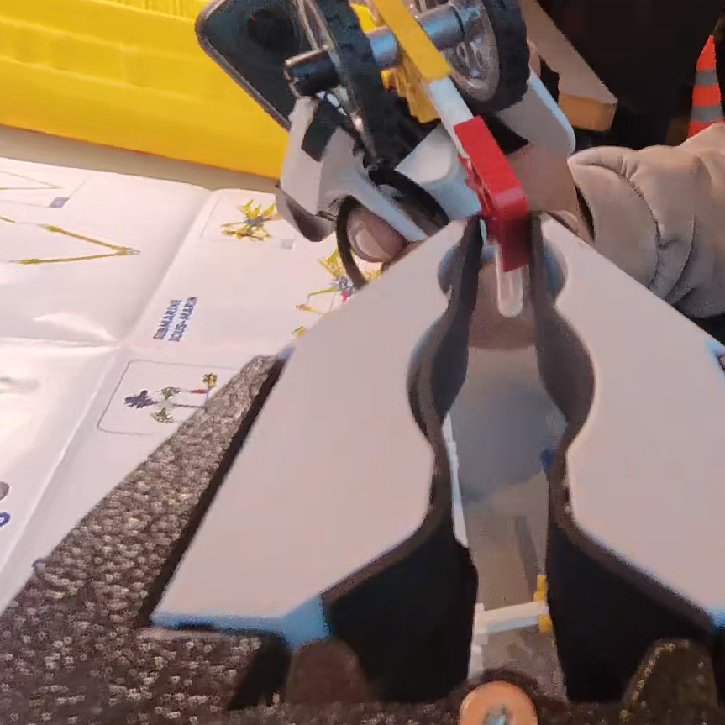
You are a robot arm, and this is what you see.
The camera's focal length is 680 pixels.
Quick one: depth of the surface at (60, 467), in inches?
That's 11.0 inches.
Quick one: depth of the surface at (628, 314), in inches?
That's 3.8 inches.
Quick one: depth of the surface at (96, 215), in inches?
That's 17.1 inches.
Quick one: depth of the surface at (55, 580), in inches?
That's 3.1 inches.
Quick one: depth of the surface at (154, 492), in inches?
That's 3.3 inches.
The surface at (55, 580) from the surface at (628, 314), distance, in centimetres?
Roughly 7.8 centimetres in a straight line.
